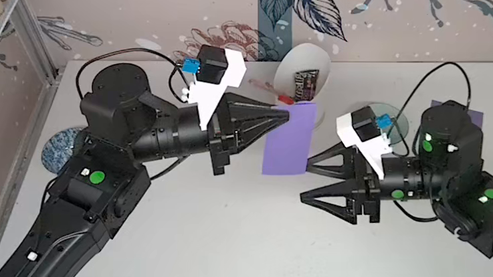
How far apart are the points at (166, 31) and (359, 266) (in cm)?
70.7
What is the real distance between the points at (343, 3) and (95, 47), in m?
0.63
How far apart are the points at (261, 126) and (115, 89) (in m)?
0.19
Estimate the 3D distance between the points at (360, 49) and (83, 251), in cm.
92.9
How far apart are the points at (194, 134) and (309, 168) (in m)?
0.21
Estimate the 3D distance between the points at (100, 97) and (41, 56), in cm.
83.4
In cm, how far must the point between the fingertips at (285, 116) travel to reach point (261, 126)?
3.3
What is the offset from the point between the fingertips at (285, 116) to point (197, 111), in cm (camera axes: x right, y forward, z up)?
-10.4, -3.0, 0.6
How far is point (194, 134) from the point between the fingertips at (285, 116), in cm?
11.6
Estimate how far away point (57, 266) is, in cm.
45.6
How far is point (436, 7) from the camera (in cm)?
119.3
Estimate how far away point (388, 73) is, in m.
1.20
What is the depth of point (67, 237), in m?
0.47
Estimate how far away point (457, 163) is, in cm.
56.8
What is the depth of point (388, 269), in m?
0.91
